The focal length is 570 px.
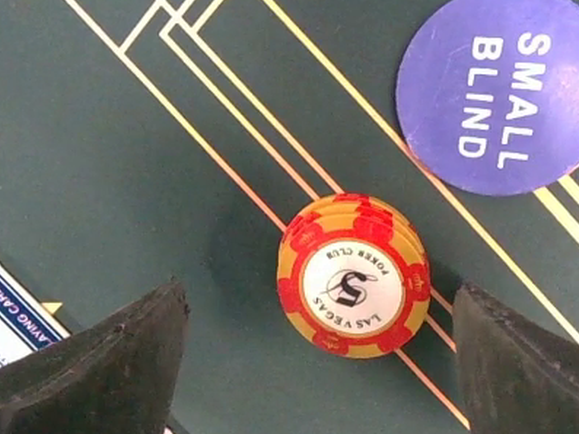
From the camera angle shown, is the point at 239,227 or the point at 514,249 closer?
the point at 514,249

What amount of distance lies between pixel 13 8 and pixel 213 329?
0.108m

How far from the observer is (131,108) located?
162 millimetres

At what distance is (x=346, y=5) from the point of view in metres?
0.137

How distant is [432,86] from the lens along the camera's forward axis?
0.133 metres

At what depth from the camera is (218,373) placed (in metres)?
0.179

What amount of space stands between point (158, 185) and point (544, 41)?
0.353 ft

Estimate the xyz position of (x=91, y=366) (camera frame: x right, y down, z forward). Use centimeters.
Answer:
(-3.1, 2.4, 9.2)

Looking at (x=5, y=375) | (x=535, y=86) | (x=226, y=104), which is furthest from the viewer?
(x=226, y=104)

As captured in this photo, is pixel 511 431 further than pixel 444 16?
No

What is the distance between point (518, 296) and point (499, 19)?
6.8cm

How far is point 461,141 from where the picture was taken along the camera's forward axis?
13.4 centimetres

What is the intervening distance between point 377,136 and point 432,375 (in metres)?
0.068

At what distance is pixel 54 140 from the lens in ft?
0.566

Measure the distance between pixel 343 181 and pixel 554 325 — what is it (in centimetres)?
6.6

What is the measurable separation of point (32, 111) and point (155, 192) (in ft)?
0.146

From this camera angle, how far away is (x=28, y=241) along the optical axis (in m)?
0.186

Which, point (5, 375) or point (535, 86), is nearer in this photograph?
point (5, 375)

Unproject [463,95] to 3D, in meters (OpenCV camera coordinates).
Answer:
(0.040, -0.028, 0.131)

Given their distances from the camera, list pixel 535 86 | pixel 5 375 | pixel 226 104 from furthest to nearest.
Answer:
pixel 226 104 > pixel 535 86 > pixel 5 375

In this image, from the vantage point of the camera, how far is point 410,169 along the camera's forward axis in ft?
0.469

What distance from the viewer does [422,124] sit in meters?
0.136

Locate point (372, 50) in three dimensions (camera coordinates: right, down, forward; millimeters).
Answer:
(20, -40, 138)
